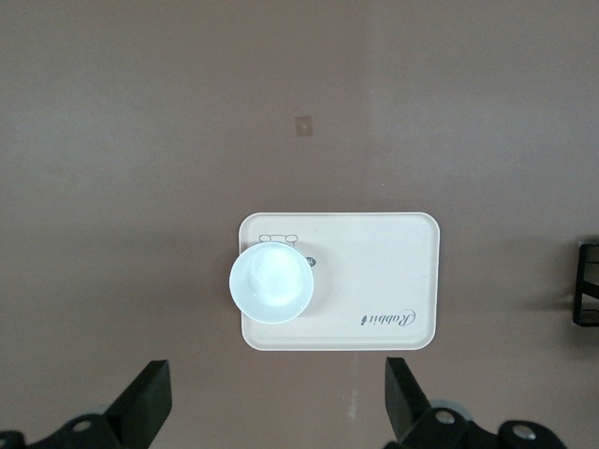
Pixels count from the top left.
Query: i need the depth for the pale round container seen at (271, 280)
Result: Roughly 55.2 cm.
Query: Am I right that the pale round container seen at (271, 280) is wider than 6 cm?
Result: yes
